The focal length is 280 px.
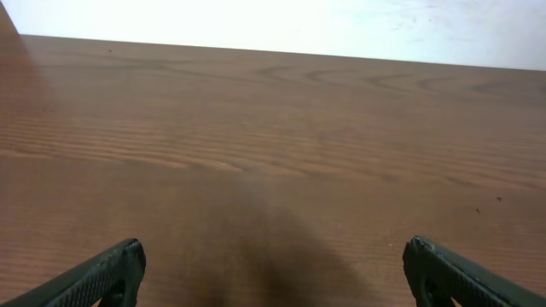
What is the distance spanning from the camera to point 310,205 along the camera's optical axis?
0.940 feet

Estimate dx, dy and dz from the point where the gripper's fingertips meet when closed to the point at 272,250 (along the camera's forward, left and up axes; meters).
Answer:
(0.152, 0.002, -0.053)

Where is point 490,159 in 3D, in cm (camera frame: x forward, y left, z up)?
(35.7, -28.1, -0.8)

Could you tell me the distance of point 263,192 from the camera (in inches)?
11.69

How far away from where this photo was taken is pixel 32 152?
322mm

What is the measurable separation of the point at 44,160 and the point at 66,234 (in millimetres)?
118

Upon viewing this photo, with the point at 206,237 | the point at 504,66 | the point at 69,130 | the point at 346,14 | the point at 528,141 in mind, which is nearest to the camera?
the point at 206,237

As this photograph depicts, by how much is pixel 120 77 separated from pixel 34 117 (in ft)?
0.45

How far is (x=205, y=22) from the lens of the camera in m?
0.55

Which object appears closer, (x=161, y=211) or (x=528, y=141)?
(x=161, y=211)

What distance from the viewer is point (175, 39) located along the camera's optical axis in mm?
575

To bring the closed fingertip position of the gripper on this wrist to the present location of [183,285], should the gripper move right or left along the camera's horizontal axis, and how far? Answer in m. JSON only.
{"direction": "left", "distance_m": 0.072}

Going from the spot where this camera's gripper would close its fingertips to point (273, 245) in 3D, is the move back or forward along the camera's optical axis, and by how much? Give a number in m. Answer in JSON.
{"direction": "forward", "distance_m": 0.156}

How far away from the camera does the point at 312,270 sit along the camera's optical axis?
235 mm

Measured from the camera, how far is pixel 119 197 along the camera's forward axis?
0.921 feet

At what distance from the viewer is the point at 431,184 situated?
31.8 centimetres

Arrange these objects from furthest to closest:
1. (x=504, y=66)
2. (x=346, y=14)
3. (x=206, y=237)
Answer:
(x=504, y=66) > (x=346, y=14) > (x=206, y=237)

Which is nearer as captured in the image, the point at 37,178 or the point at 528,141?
the point at 37,178

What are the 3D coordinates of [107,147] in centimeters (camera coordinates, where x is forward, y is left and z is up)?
(33.4, 20.3, 0.7)

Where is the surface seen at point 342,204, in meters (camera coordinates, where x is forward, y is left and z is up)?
(0.290, -0.070, -0.053)

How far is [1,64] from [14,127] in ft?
0.72

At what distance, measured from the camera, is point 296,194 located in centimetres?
29.6

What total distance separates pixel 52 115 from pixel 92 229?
0.22m

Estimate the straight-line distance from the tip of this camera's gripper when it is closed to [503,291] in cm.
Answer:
6.2

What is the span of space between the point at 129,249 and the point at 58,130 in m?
0.36

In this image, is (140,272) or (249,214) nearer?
(140,272)

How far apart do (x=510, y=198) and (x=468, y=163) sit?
5.9 cm
